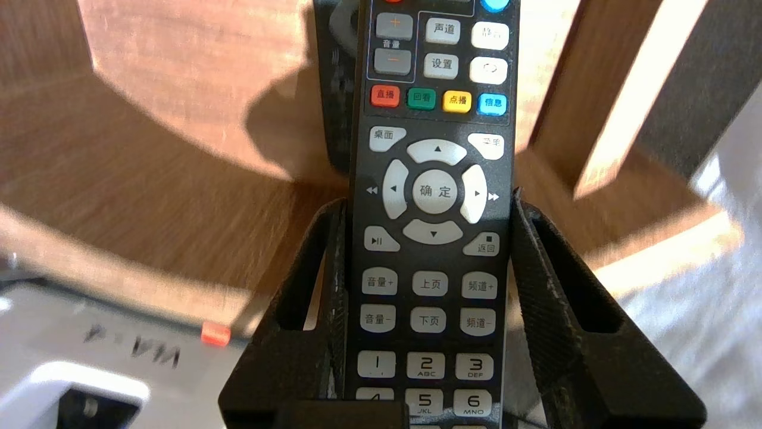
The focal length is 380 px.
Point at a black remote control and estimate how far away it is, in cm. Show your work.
Pixel: (437, 52)
Opposite edges: (350, 209), (508, 216)
Size in pixels = √((508 − 350)² + (216 − 209)²) = 158 px
Actual size ≈ 3.8 cm
Distance = focal length × actual size / size in pixels = 380 × 3.8 / 158 = 9.1 cm
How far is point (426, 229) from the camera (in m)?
0.092
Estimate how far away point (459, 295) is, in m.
0.092
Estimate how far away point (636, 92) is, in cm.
13.8
